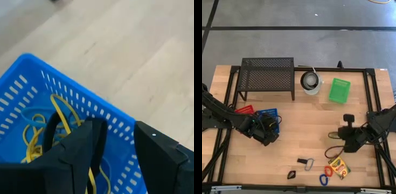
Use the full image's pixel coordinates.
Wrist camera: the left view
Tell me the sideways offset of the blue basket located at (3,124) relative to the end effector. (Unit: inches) left by 4.2
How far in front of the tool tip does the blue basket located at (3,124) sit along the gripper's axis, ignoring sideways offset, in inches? 2.5
